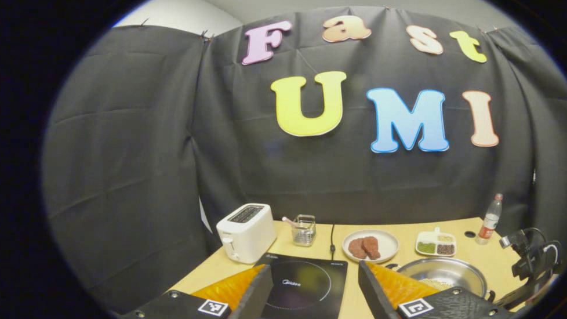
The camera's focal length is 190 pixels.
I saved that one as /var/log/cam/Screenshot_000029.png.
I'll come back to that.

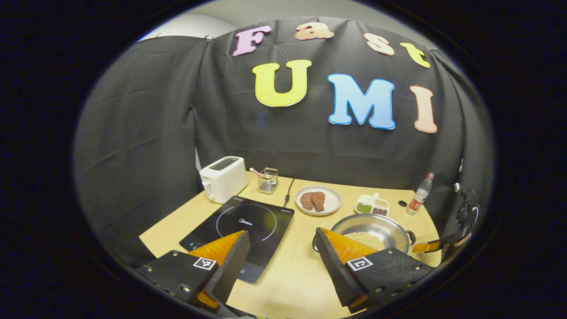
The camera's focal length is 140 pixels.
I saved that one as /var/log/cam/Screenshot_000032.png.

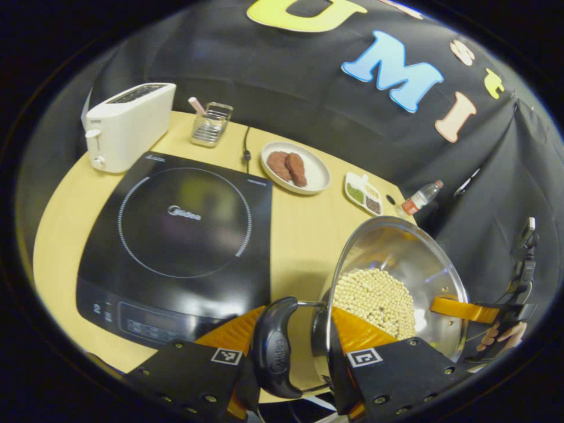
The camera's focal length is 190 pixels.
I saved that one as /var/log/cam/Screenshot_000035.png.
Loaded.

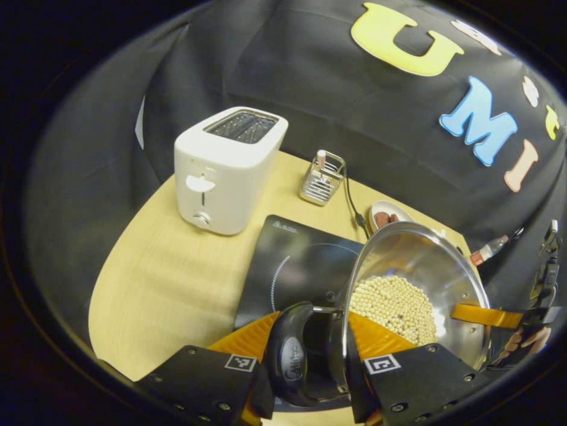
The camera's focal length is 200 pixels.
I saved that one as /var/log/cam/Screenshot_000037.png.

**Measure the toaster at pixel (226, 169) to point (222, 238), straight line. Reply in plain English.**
Straight-line distance, the toaster at pixel (226, 169) to point (222, 238): 156 millimetres.

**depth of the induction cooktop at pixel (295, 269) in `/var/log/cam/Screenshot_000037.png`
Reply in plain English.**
By my estimate, the induction cooktop at pixel (295, 269) in `/var/log/cam/Screenshot_000037.png` is 264 millimetres from the camera.

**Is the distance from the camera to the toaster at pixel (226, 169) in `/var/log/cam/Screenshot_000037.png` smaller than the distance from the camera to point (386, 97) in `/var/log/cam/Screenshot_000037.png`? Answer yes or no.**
yes

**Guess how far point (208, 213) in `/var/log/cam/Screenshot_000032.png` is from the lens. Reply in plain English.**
The distance from the camera to point (208, 213) in `/var/log/cam/Screenshot_000032.png` is 525 millimetres.

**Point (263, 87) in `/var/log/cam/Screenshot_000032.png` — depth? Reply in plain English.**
The depth at point (263, 87) in `/var/log/cam/Screenshot_000032.png` is 719 millimetres.

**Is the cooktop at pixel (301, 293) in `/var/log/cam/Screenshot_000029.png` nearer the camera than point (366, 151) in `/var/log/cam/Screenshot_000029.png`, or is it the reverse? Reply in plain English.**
For the cooktop at pixel (301, 293) in `/var/log/cam/Screenshot_000029.png` versus point (366, 151) in `/var/log/cam/Screenshot_000029.png`, closer to the camera is the cooktop at pixel (301, 293) in `/var/log/cam/Screenshot_000029.png`.

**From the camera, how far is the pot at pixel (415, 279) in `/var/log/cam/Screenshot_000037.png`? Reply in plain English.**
The depth of the pot at pixel (415, 279) in `/var/log/cam/Screenshot_000037.png` is 219 millimetres.

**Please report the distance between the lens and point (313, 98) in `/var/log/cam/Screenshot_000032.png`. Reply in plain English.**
Seen from the camera, point (313, 98) in `/var/log/cam/Screenshot_000032.png` lies at a depth of 675 millimetres.

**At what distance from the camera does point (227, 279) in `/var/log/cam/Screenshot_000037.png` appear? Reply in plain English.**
The depth of point (227, 279) in `/var/log/cam/Screenshot_000037.png` is 274 millimetres.

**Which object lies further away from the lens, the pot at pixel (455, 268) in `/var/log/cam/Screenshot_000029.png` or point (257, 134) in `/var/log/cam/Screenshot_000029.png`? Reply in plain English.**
Given the pot at pixel (455, 268) in `/var/log/cam/Screenshot_000029.png` and point (257, 134) in `/var/log/cam/Screenshot_000029.png`, the farther one from the lens is point (257, 134) in `/var/log/cam/Screenshot_000029.png`.

